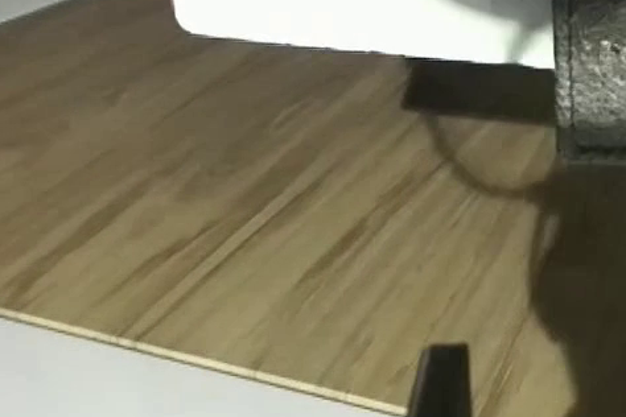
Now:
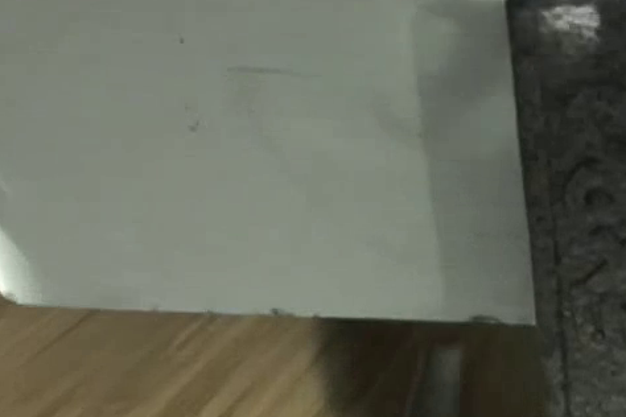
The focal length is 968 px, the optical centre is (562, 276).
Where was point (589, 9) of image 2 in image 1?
out of view
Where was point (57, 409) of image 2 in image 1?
[179, 166]
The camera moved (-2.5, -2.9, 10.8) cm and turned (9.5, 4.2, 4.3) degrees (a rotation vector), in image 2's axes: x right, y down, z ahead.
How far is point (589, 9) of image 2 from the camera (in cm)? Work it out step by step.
In image 1: out of view, so can't triangulate
Depth ≈ 19.9 cm
